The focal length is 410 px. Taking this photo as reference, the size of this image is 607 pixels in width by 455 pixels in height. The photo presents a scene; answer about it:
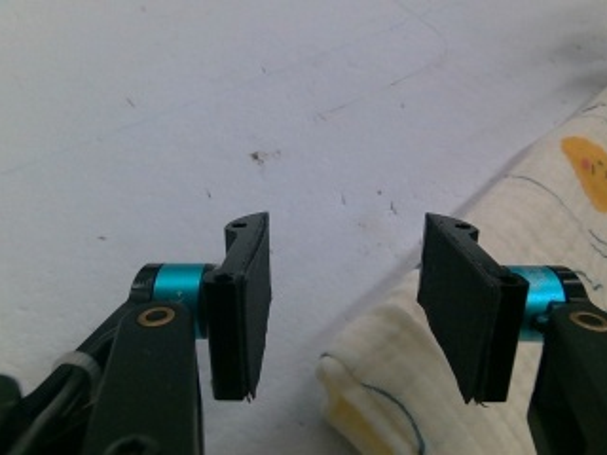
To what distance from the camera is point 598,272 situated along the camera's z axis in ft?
0.541

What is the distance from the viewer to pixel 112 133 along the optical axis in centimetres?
16.1

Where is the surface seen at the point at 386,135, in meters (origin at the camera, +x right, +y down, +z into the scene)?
(0.039, -0.043, 0.193)

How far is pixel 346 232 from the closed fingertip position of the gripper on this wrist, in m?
0.044

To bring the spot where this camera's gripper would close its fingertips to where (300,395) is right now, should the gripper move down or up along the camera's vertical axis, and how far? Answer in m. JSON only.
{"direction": "down", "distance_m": 0.042}

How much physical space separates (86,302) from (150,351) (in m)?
0.075

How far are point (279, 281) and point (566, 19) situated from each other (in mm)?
327

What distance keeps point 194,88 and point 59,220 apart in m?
0.084

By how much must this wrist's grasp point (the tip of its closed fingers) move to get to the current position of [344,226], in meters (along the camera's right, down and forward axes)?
(0.005, -0.008, 0.045)

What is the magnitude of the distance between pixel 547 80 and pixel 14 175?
0.285 m

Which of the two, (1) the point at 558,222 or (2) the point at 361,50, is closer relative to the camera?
(1) the point at 558,222

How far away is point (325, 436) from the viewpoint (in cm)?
11.5

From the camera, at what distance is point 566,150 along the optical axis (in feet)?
0.588

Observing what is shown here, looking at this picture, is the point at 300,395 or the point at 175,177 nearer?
the point at 300,395

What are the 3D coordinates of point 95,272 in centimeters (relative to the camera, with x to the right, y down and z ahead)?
(-6.5, 1.4, 12.9)

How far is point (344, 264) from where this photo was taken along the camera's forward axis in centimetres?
14.9

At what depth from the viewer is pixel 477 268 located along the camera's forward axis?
0.249ft

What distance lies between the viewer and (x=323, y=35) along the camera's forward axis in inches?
9.10

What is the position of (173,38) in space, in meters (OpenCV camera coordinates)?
(-0.064, -0.093, 0.202)

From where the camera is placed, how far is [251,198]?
15.7 centimetres

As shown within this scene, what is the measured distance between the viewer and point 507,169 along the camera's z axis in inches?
7.76

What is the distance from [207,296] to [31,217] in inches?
3.77

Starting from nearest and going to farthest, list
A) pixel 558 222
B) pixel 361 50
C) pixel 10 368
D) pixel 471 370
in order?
pixel 471 370 → pixel 10 368 → pixel 558 222 → pixel 361 50

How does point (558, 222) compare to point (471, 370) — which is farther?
point (558, 222)

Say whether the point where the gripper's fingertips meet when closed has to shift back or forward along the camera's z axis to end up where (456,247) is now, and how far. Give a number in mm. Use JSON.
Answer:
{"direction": "back", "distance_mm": 28}

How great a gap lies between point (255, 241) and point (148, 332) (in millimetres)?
32

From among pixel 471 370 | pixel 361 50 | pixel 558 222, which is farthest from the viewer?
pixel 361 50
